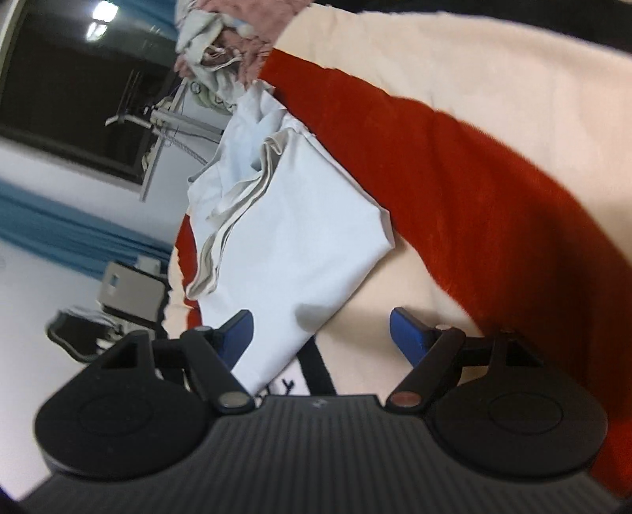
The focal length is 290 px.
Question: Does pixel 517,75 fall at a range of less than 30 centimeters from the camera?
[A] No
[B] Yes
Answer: B

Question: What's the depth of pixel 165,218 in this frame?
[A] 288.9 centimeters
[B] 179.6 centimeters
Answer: B

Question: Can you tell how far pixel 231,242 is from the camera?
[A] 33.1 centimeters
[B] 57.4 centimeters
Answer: A

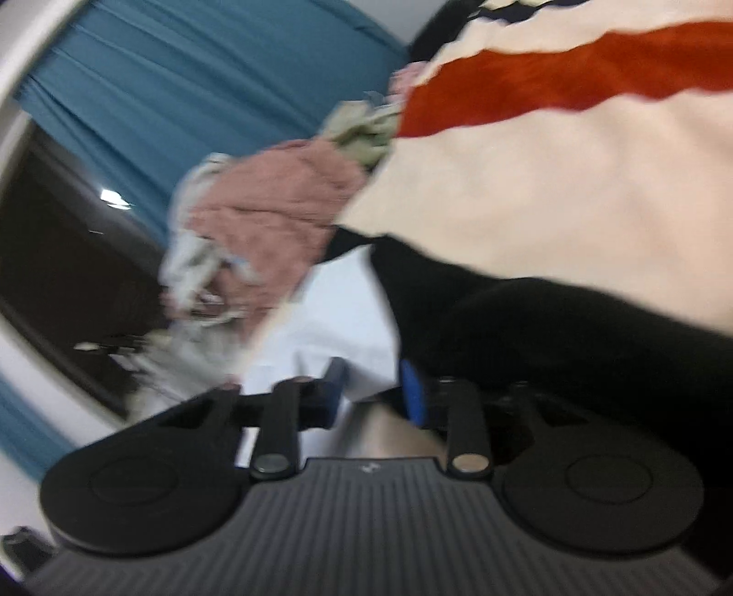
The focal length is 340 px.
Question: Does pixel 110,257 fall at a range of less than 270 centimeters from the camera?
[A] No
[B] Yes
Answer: B

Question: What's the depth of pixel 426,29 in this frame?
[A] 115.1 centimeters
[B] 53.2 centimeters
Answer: A

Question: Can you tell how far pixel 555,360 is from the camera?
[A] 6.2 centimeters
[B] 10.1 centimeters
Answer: B

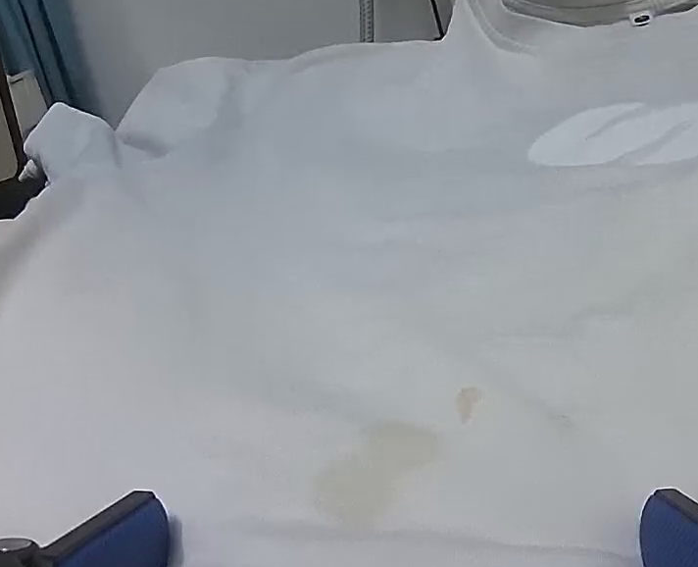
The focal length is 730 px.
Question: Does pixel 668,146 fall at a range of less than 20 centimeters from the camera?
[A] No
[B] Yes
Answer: A

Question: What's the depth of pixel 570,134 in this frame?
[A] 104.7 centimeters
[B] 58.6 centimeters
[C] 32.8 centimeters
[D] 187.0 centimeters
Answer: C

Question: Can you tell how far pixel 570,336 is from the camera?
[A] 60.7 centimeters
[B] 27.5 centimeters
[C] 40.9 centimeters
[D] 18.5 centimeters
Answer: D

